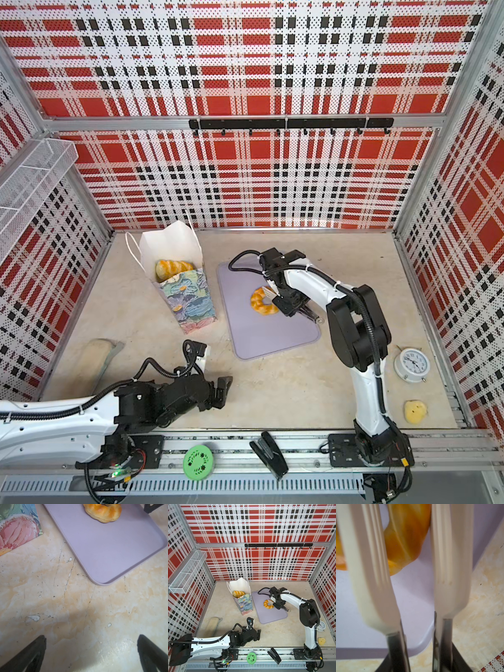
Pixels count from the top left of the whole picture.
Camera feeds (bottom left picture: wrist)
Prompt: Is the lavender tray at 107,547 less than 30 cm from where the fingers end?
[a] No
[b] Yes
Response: [b]

